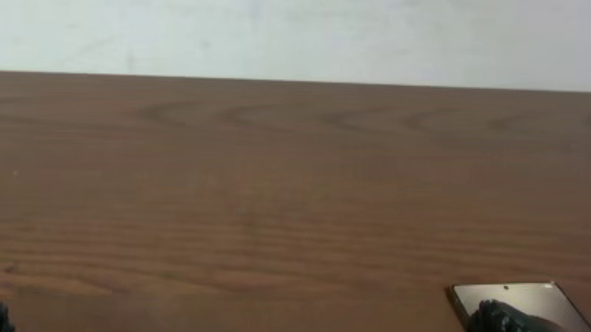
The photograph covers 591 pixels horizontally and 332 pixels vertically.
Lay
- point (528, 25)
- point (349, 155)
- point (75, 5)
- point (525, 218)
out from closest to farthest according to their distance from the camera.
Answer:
1. point (525, 218)
2. point (349, 155)
3. point (75, 5)
4. point (528, 25)

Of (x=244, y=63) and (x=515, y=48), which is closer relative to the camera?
(x=244, y=63)

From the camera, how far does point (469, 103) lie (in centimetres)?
64.0

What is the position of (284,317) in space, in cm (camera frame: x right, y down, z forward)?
(-0.8, 9.3, 31.1)

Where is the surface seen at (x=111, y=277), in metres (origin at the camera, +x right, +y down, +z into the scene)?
(-0.121, 0.073, 0.315)

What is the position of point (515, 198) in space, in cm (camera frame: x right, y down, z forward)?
(19.3, 2.8, 46.7)

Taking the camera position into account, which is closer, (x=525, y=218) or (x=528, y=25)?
(x=525, y=218)

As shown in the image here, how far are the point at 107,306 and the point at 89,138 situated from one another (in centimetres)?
20.9

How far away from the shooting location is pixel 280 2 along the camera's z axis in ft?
1.881

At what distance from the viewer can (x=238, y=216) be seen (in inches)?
15.24

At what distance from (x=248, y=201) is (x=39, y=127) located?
0.224 meters

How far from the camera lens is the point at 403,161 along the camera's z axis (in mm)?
496

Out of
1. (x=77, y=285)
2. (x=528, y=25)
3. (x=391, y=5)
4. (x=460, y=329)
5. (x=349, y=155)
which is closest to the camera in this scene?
(x=77, y=285)

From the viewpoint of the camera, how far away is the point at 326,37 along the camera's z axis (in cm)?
60.7

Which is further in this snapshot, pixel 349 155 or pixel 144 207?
pixel 349 155

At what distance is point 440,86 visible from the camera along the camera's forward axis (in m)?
0.671

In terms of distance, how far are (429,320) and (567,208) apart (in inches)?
8.40

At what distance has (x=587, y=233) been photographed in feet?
1.434

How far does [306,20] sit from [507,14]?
9.81 inches

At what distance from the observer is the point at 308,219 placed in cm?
39.9

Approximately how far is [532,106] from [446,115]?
13.3 cm

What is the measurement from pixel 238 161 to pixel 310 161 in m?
0.068

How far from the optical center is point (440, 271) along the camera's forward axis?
1.214 feet
